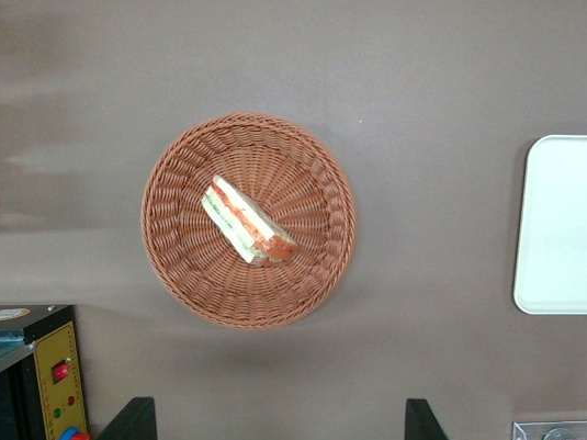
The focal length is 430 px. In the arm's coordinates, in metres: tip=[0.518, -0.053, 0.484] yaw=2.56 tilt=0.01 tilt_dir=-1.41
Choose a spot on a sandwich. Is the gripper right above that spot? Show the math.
Sandwich: at (247, 223)
Spot straight below the gripper: (307, 254)
Offset right in the picture ≈ -0.072 m
Offset up in the picture ≈ 0.051 m
Picture right, in the arm's axes = (cos(yaw), sin(yaw)) = (cos(2.56), sin(2.56)) = (-0.836, 0.549)
Picture up, in the arm's axes = (-sin(yaw), cos(yaw)) = (-0.549, -0.836)
Move = offset right × picture right + offset up × picture up = -0.072 × (-0.836, 0.549) + 0.051 × (-0.549, -0.836) = (0.032, -0.082) m
Target = tip + move = (0.518, -0.053) + (0.032, -0.082) = (0.550, -0.135) m
Length of the move = √(0.032² + (-0.082)²) = 0.088 m
Lined up (within 0.02 m)? 0.088 ≥ 0.02, so no
